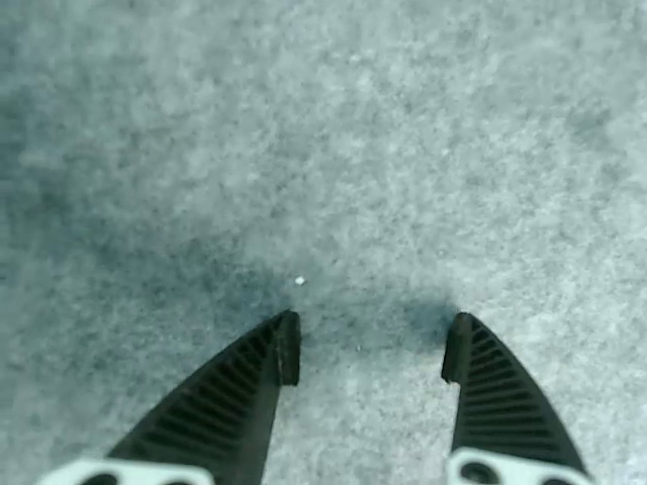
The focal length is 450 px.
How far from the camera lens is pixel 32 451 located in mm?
115

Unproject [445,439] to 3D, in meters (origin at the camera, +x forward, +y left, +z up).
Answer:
(0.125, -0.030, -0.054)

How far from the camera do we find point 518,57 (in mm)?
112

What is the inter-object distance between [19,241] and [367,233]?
82mm

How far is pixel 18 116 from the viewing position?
101mm

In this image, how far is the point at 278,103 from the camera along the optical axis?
10.6cm

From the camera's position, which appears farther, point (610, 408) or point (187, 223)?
point (610, 408)

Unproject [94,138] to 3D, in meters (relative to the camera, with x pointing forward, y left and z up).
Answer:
(0.103, 0.054, 0.024)

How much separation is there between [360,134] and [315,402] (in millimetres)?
70

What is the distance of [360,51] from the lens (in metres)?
0.106

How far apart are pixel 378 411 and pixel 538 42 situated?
0.335ft

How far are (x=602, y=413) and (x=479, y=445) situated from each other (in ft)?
0.230

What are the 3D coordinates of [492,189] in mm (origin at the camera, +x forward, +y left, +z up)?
(116, -40, 14)

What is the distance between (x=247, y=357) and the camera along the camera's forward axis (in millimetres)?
100

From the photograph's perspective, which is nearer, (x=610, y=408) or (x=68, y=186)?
(x=68, y=186)

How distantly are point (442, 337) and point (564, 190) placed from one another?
0.164 ft

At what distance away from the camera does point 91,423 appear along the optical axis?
116 mm

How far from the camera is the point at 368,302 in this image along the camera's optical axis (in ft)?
0.384

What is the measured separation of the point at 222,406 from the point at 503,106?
0.095 meters

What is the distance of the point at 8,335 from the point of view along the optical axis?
11.0 cm
